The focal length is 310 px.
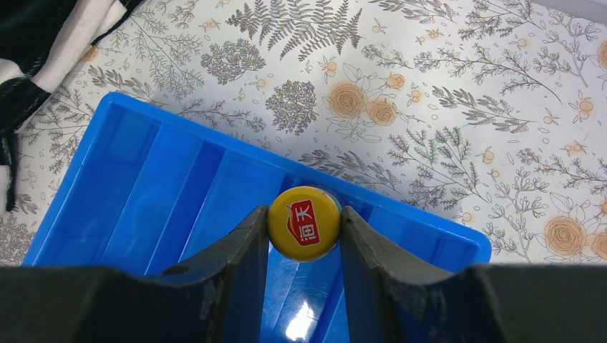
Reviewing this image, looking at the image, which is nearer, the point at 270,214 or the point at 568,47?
the point at 270,214

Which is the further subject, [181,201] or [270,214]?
[181,201]

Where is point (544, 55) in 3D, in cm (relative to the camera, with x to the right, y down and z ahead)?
(25.9, -13.0, 33.3)

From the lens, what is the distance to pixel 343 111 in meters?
0.34

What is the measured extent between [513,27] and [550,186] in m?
0.18

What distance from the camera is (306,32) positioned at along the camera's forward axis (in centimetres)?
35.4

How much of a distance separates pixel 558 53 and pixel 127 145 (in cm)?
46.4

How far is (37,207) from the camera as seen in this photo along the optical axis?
0.35 meters

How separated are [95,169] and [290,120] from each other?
19.4 cm

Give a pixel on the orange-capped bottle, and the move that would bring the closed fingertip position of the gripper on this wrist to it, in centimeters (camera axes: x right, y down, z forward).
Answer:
(304, 221), offset (0.0, 0.2, -1.7)

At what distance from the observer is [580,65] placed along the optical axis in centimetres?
32.9

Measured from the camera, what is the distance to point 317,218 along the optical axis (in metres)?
0.13

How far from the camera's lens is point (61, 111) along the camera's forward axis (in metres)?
0.36

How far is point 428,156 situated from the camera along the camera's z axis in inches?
12.91

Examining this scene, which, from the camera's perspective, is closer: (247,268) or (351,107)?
(247,268)

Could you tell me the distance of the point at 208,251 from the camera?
91 mm

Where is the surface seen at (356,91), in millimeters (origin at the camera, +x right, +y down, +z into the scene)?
(55, -92, 342)

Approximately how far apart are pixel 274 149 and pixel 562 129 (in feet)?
1.00
